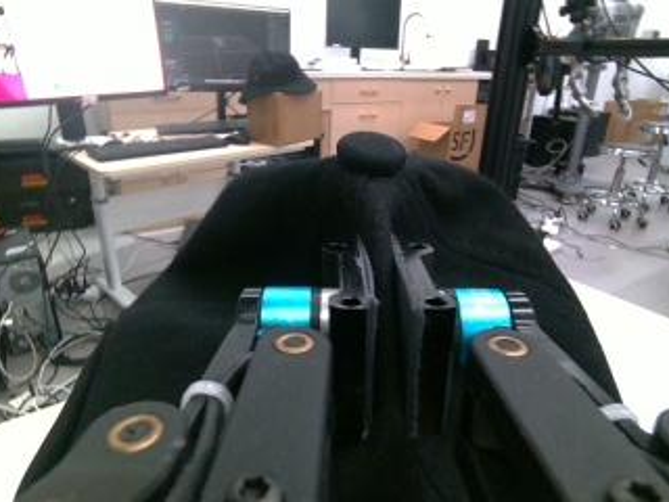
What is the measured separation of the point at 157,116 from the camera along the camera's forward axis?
2350 mm

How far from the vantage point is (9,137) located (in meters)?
2.518

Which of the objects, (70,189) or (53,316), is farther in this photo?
(70,189)

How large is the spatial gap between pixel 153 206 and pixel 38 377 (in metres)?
0.754

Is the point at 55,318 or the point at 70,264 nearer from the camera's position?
the point at 55,318

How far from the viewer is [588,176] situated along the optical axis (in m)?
3.790

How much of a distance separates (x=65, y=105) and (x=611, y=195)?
11.231 feet

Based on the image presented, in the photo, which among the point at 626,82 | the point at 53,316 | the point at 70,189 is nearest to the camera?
the point at 53,316

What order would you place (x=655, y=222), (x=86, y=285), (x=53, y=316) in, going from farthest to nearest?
(x=655, y=222)
(x=86, y=285)
(x=53, y=316)

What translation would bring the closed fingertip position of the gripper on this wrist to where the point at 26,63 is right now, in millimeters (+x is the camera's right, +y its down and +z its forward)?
(-931, -567, 1224)

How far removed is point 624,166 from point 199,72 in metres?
3.177

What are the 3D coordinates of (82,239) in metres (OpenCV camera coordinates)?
(-1.358, -0.062, 2.425)

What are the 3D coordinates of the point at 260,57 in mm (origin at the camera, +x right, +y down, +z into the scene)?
(-263, -686, 1603)

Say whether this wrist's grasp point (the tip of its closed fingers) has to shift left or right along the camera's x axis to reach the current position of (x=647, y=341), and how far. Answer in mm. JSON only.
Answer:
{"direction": "right", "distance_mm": 377}

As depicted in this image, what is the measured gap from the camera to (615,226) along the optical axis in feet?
9.805

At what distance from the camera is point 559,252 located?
2.616m

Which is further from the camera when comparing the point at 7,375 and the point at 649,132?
the point at 649,132

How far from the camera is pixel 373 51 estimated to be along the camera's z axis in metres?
3.253

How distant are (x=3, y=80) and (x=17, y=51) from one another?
0.316 feet

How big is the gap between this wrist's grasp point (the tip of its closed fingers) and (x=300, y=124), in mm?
1614

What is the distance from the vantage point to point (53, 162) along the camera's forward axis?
231.2 centimetres

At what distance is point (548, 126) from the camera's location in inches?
143.85

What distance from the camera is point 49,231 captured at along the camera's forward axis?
2444 mm

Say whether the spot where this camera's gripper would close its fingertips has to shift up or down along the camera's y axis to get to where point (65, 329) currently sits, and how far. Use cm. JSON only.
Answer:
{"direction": "down", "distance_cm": 28.0}

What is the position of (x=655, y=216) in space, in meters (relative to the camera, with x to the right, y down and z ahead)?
(2.284, -0.246, 3.224)

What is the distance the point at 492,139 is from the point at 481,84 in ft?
7.304

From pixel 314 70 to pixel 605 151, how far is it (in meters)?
2.684
